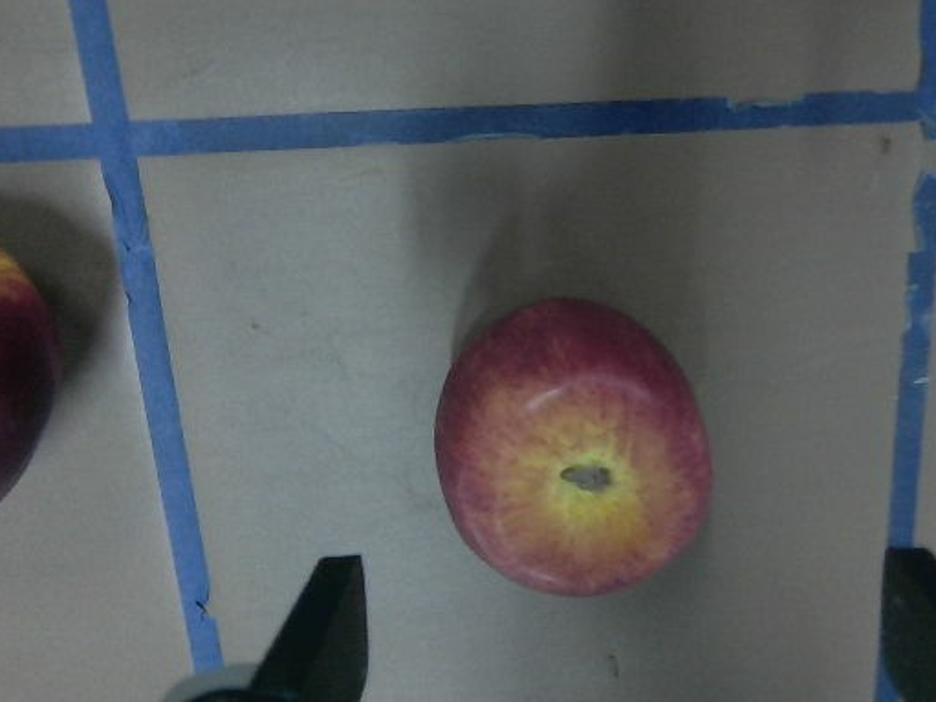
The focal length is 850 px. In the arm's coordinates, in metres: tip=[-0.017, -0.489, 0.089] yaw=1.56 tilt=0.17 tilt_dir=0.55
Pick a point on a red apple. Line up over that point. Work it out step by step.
Red apple: pixel (574, 444)
Spot straight below the gripper: (584, 442)
Offset right in the picture ~ -0.003 m
Offset up in the picture ~ 0.000 m
Picture right, in the arm's axes = (cos(yaw), sin(yaw)) = (cos(1.56), sin(1.56)) = (0.011, 1.000)
Picture up, in the arm's axes = (-sin(yaw), cos(yaw)) = (-1.000, 0.011)
Move = offset right * picture right + offset up * picture up = -0.003 * (0.011, 1.000) + 0.000 * (-1.000, 0.011) = (0.000, -0.003) m
Goal = tip + move = (-0.017, -0.489) + (0.000, -0.003) = (-0.017, -0.492) m
Length of the move = sqrt(0.000**2 + (-0.003)**2) = 0.003 m
Lined up before moving (within 0.02 m)? 0.003 < 0.02, so yes
